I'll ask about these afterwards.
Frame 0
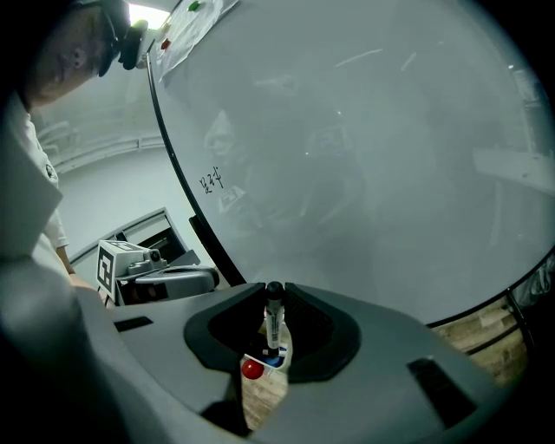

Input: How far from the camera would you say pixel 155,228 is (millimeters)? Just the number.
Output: 1610
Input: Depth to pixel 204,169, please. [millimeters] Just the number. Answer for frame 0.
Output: 165
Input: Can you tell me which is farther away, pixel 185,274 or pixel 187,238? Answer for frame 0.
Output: pixel 187,238
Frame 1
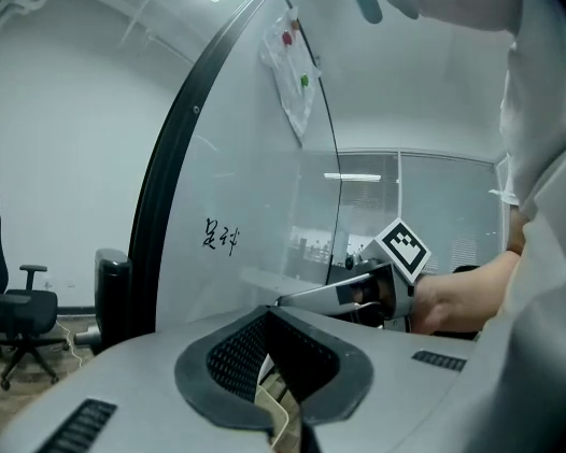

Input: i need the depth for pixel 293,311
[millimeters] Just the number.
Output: 101
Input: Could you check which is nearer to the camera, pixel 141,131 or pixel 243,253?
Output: pixel 243,253
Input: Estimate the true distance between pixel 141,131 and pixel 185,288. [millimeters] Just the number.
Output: 2047
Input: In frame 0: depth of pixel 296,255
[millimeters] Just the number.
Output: 156
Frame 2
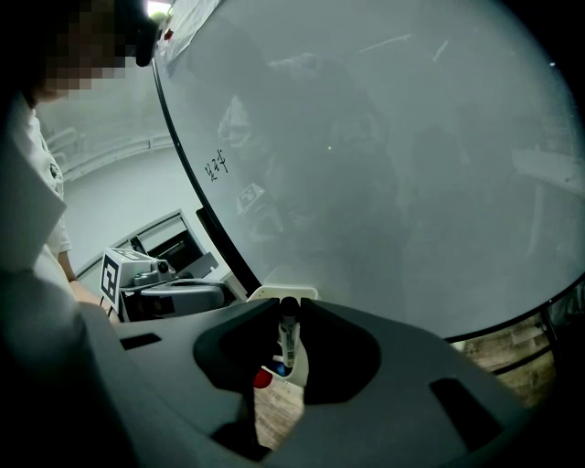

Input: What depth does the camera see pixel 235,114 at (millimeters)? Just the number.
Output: 106
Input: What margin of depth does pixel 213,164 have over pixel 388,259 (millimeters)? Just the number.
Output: 46
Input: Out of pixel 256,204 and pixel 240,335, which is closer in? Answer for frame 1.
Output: pixel 240,335
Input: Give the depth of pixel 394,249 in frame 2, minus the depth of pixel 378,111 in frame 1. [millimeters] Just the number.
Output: -1656
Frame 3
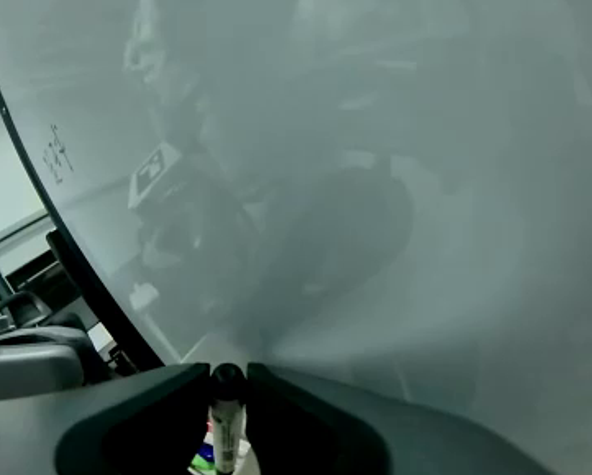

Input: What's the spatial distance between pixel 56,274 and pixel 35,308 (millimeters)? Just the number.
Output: 1139
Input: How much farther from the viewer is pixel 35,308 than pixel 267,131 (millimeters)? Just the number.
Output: 648
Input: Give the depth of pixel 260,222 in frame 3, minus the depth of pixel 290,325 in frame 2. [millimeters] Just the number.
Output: -30
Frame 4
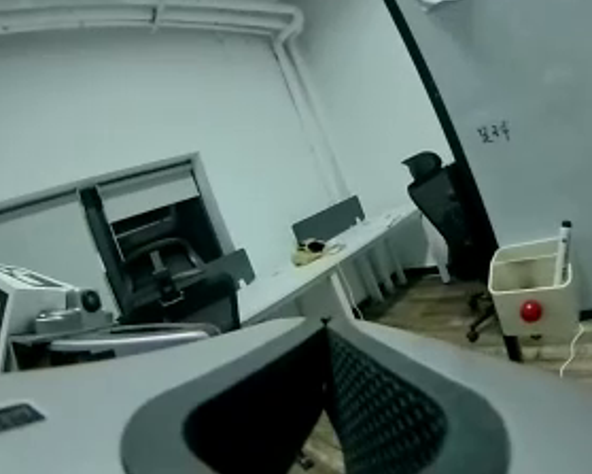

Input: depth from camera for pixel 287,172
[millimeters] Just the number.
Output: 2806
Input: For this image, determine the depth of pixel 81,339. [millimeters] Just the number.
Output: 211
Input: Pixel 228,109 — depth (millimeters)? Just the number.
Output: 2536
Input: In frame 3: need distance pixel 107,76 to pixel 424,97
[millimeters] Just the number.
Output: 94
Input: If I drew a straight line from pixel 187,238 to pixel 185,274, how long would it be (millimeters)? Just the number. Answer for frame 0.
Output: 2209
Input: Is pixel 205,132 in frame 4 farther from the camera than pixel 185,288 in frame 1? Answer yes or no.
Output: Yes
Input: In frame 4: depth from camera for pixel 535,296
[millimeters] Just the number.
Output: 383
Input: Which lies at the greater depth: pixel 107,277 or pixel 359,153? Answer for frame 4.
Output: pixel 359,153
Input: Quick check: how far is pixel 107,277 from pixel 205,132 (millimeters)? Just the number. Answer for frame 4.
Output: 1266
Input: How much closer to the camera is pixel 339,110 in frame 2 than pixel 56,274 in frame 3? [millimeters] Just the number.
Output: 1395
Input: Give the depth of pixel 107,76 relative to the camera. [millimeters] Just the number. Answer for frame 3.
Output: 61
